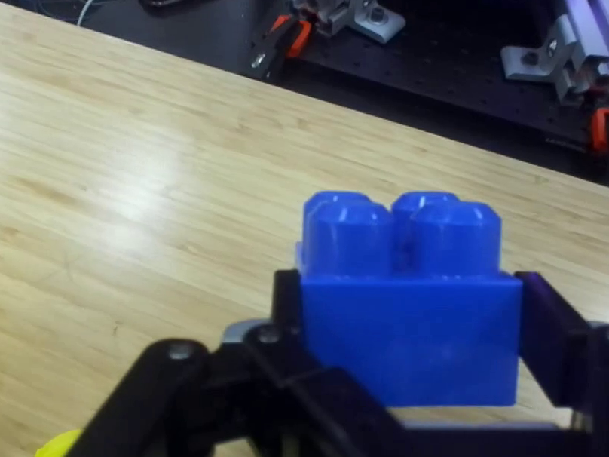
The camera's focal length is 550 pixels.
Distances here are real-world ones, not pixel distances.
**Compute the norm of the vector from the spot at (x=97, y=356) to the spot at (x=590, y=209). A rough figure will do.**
11 in.

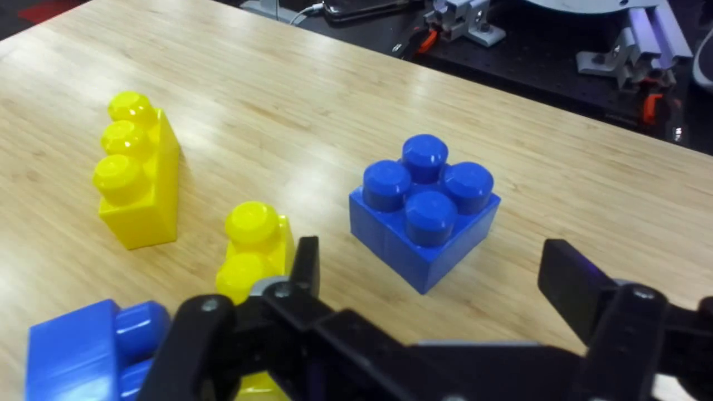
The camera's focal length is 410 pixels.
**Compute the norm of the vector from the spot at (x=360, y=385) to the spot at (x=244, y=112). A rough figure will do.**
12 in.

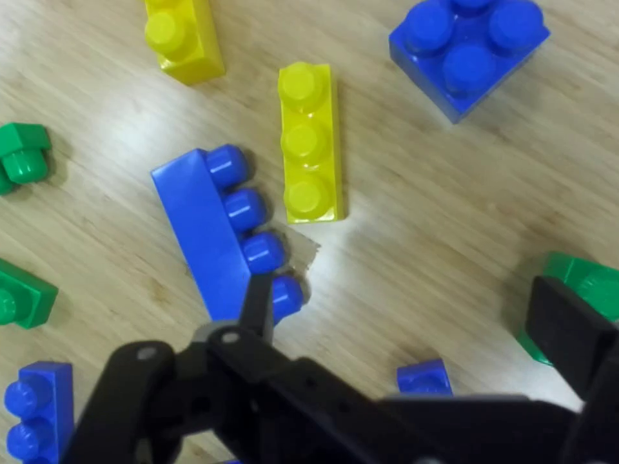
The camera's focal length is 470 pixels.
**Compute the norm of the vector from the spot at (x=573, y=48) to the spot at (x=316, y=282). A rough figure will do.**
9 in.

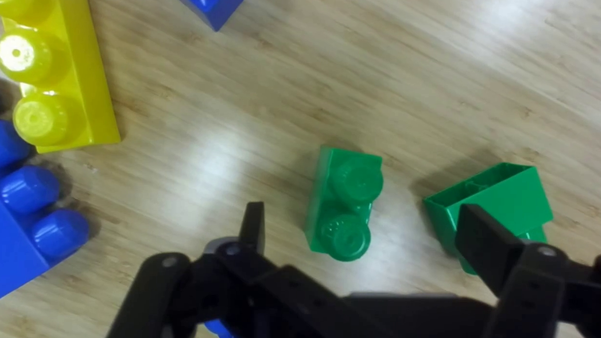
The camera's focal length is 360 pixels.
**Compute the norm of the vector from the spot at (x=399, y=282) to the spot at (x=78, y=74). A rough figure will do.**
10 in.

